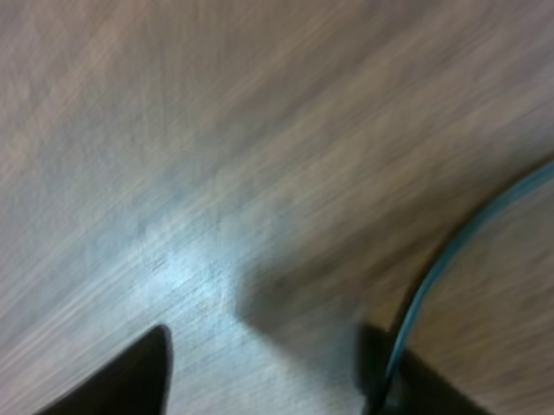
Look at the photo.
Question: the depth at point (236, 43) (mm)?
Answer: 107 millimeters.

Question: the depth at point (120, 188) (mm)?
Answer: 126 millimeters.

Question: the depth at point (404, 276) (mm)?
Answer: 95 millimeters.

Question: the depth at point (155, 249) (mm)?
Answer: 123 millimeters.

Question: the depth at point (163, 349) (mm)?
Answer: 86 millimeters.

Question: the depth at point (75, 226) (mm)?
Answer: 136 millimeters.

